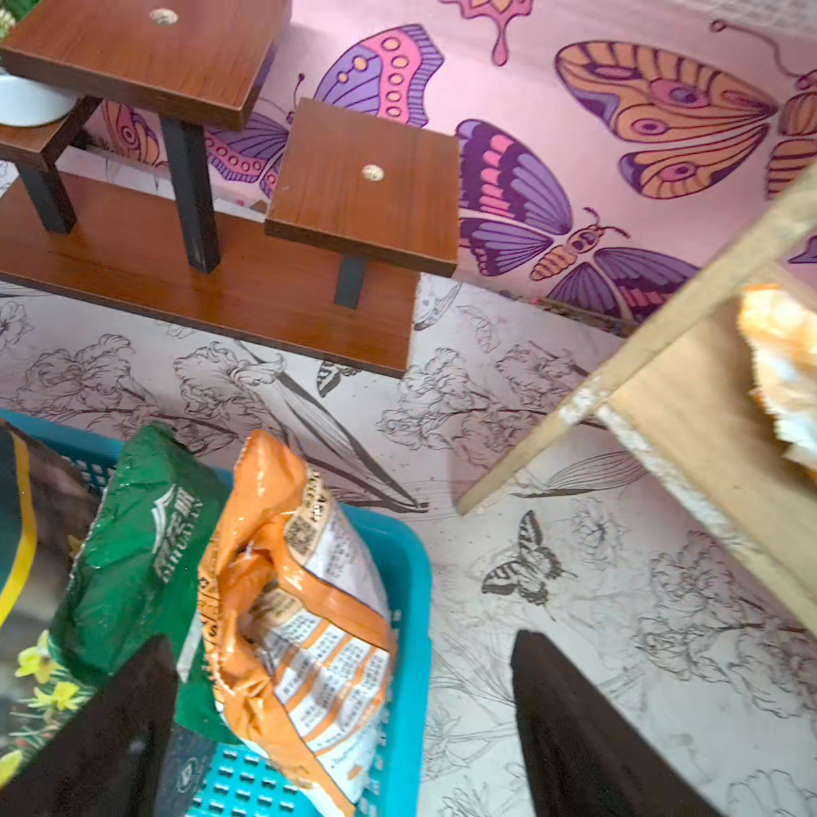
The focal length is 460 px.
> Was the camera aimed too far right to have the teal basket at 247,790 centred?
yes
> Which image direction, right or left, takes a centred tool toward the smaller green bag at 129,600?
left
